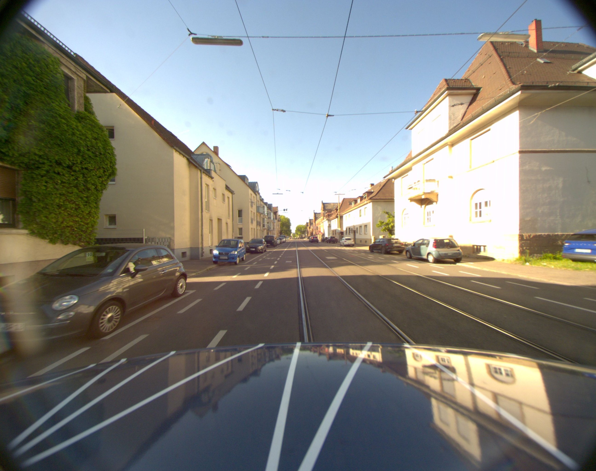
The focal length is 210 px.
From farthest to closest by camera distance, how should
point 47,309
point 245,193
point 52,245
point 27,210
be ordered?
point 245,193, point 52,245, point 27,210, point 47,309

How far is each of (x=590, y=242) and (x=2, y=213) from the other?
66.0 feet

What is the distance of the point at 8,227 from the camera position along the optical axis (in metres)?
5.32

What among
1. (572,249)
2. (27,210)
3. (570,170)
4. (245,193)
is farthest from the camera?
(245,193)

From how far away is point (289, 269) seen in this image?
10.5 m

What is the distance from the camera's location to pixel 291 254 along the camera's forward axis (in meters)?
19.0

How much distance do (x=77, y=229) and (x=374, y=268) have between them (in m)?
11.8

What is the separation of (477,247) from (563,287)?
20.9 ft

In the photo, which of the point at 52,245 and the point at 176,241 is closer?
the point at 52,245

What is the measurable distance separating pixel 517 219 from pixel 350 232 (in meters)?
34.2

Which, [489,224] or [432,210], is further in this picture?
[432,210]

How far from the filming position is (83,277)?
3.87 m

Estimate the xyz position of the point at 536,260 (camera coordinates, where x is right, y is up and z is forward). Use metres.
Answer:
(12.13, -1.17, 10.69)

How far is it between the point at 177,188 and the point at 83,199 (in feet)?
23.1

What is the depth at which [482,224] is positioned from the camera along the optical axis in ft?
41.8

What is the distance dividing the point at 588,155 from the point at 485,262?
277 inches

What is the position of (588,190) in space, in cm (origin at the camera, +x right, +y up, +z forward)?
(1486, 244, 1075)

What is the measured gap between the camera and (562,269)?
30.1 ft

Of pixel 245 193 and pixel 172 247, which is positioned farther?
pixel 245 193

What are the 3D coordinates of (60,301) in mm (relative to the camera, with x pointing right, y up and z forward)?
(-3556, -949, 3112)

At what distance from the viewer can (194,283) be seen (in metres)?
8.13

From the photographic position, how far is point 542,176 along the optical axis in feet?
35.1

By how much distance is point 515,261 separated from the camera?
10.8m
